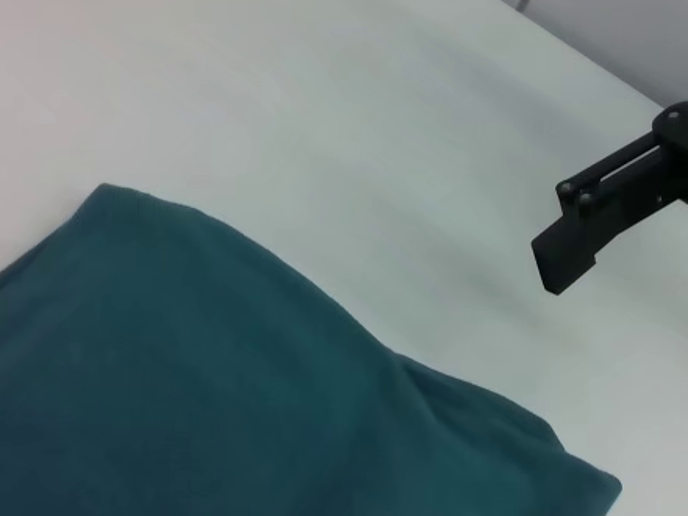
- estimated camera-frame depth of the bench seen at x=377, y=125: 0.536 m
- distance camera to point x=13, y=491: 0.298 m
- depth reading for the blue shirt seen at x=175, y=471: 0.326 m
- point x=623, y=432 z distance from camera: 0.433 m
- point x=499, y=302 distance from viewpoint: 0.464 m
